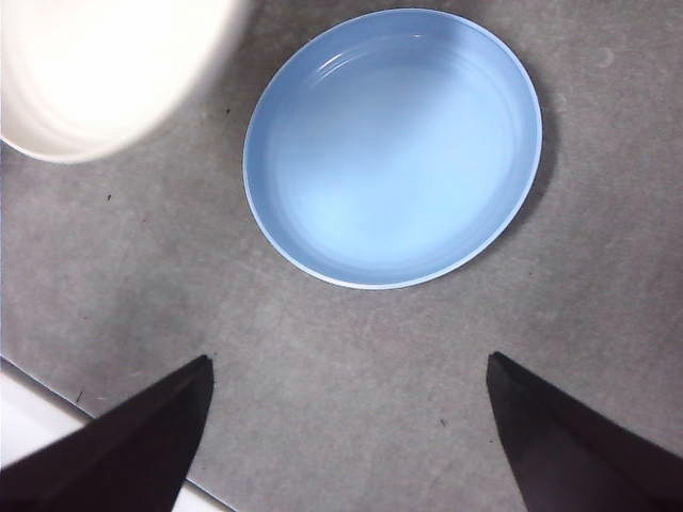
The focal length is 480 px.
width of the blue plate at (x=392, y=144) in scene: 20.0 centimeters
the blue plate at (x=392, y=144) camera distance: 34.1 centimeters
